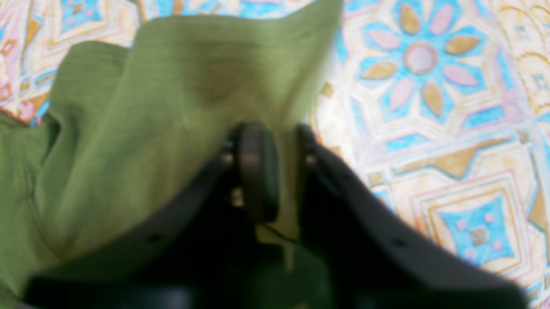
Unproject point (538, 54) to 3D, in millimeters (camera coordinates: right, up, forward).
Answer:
(121, 46, 106)

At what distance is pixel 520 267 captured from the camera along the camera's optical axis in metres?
0.10

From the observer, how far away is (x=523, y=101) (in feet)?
0.34

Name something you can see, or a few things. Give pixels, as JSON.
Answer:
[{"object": "t-shirt", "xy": [172, 107]}, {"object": "table", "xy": [430, 107]}]

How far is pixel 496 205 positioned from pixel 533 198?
0.051 ft

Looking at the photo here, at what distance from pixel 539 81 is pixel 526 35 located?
0.90 inches

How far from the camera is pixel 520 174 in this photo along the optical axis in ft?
0.33

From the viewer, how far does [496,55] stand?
108mm

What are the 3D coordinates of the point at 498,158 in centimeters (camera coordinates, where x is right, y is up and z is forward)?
(9.8, -0.1, 10.2)

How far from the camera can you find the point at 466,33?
11.0 cm

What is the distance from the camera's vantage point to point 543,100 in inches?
4.05

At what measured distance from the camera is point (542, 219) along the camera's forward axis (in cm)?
9.8

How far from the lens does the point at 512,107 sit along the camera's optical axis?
0.10 meters

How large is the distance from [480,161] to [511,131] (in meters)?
0.02

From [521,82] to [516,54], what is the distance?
1.4 cm
